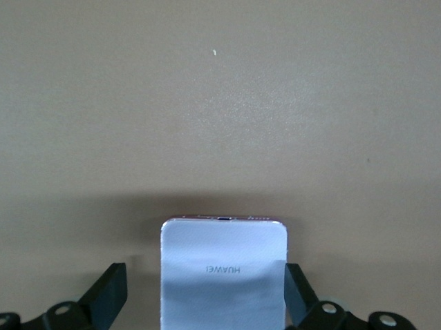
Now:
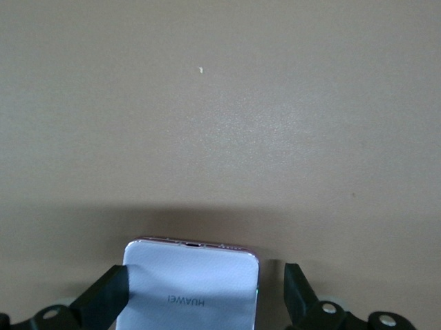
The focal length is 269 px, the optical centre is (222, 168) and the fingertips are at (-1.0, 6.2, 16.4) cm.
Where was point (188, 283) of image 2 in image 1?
[223, 253]
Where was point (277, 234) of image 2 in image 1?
[299, 203]
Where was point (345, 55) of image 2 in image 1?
[353, 25]
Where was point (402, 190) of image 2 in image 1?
[414, 152]
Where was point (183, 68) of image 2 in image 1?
[197, 52]
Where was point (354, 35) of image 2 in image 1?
[360, 4]
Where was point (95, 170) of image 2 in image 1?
[123, 158]
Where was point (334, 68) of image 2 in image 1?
[343, 39]
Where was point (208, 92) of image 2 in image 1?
[223, 74]
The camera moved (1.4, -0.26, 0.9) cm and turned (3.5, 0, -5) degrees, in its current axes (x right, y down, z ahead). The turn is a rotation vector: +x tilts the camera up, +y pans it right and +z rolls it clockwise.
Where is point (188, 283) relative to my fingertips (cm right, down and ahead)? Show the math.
Match in image 1: (223, 253)
Lens distortion: small
Without the rotation = (223, 253) rotated by (-3.5, 0, 5) degrees = (215, 271)
Parallax in x = 215 - 188 = 27 px
Pixels from centre = 215 - 222 = -7 px
Depth = (focal length · move right - pixels from centre · move ahead) / parallax = (269 · 1.4 - (-7) · 0.9) / 27 = (376.6 - (-6.3)) / 27 = 382.9 / 27 = 14.2 cm
Right of the camera = (x - centre x) · depth / focal length = (188 - 222) · 14.2 / 269 = -1.8 cm
Down from the camera = (y - centre y) · depth / focal length = (283 - 168) · 14.2 / 269 = 6.1 cm
From the fingertips = (right, down, depth) - fingertips = (-1.8, 6.1, 14.2) - (-1.0, 6.2, 16.4) = (-0.8, -0.1, -2.2) cm
If I closed now, would that point be between the fingertips? yes
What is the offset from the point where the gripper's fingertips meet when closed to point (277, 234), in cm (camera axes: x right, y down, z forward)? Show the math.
Match in image 1: (299, 203)
Lens distortion: small
Without the rotation = (299, 203) rotated by (-3.5, 0, 5) degrees = (296, 227)
Parallax in x = 296 - 277 = 19 px
Pixels from centre = 296 - 222 = 74 px
Depth = (focal length · move right - pixels from centre · move ahead) / parallax = (269 · 1.4 - 74 · 0.9) / 19 = (376.6 - 66.6) / 19 = 310 / 19 = 16.3 cm
Right of the camera = (x - centre x) · depth / focal length = (277 - 222) · 16.3 / 269 = 3.3 cm
Down from the camera = (y - centre y) · depth / focal length = (234 - 168) · 16.3 / 269 = 4.0 cm
From the fingertips = (right, down, depth) - fingertips = (3.3, 4.0, 16.3) - (-1.0, 6.2, 16.4) = (4.3, -2.2, -0.1) cm
If I closed now, would that point be between the fingertips? no
